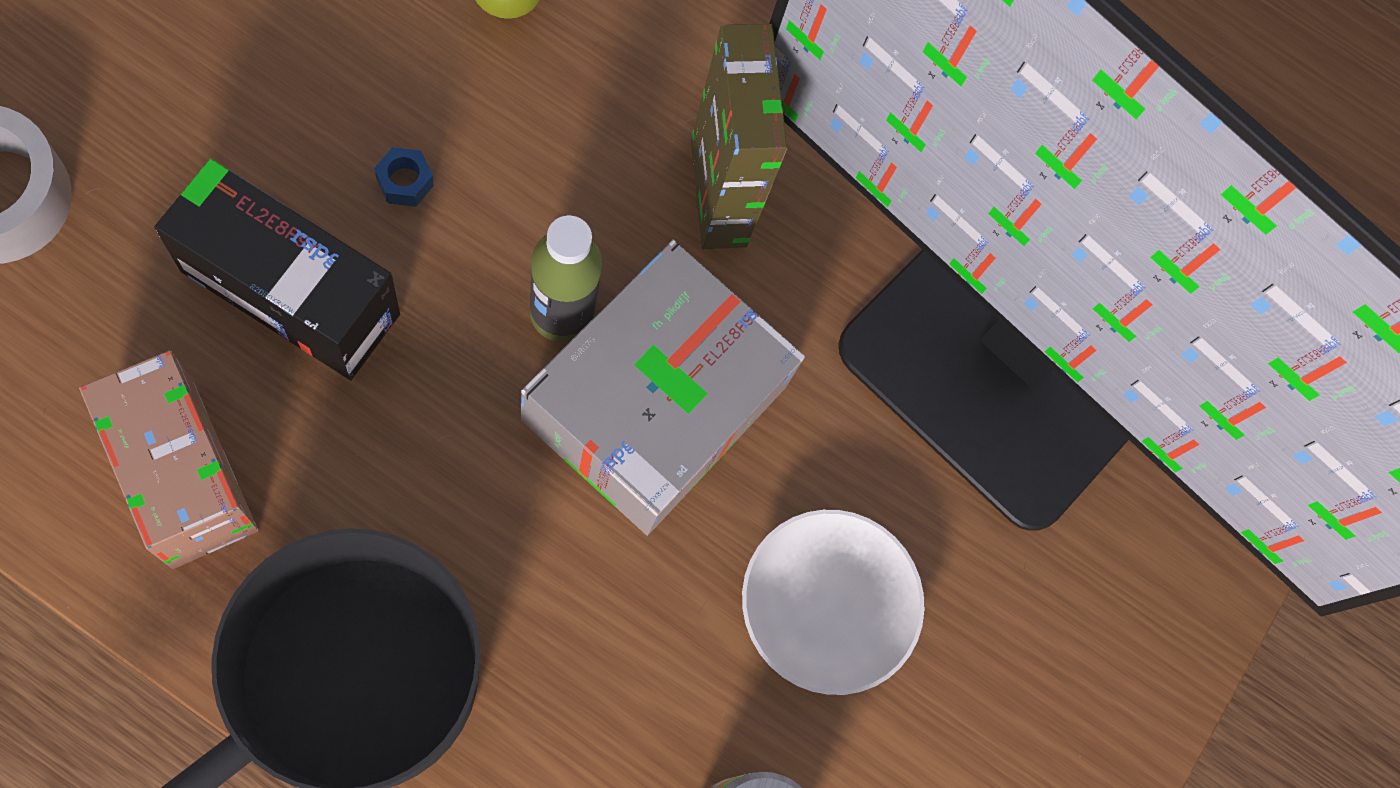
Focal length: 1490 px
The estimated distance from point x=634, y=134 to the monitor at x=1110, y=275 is 419 millimeters.
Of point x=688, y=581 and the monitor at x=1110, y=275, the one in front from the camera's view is the monitor at x=1110, y=275.
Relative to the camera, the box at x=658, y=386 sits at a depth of 1053 millimeters.
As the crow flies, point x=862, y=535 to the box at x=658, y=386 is 193 millimeters.
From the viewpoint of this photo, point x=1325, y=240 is 783 millimeters away.
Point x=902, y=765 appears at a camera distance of 1083 millimeters.
